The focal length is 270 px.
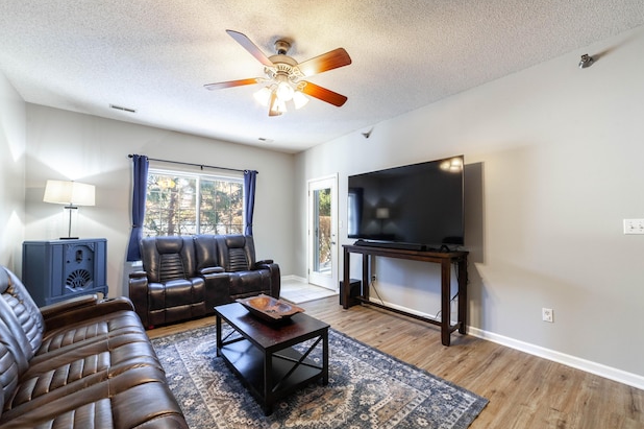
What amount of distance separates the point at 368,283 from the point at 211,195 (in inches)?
123

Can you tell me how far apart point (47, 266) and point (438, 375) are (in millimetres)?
3906

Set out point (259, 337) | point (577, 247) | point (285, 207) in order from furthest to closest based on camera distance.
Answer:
point (285, 207) → point (577, 247) → point (259, 337)

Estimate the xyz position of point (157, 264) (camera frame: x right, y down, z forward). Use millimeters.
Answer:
(-2171, 664, 3590)

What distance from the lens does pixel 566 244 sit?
2.32m

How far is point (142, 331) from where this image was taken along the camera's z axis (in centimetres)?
197

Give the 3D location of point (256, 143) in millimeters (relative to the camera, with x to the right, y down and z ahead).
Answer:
(-1213, -1325, 5073)

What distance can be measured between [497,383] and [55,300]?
167 inches

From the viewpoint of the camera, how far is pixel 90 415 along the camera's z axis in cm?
106

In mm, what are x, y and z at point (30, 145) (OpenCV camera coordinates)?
(-3621, -854, 3407)

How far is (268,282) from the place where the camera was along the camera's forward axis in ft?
12.9

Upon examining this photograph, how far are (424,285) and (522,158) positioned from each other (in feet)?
5.67

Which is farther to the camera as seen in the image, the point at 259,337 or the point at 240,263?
the point at 240,263

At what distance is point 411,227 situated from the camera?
3097 mm

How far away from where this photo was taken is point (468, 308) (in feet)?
9.58

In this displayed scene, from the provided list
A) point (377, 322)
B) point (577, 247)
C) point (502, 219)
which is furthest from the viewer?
point (377, 322)

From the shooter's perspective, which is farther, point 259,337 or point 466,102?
point 466,102

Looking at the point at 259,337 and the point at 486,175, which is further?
the point at 486,175

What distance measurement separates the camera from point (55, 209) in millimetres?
3544

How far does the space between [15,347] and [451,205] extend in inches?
130

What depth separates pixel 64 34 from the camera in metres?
2.17

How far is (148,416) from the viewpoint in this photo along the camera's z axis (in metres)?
1.03

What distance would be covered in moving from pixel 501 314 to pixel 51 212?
546 cm
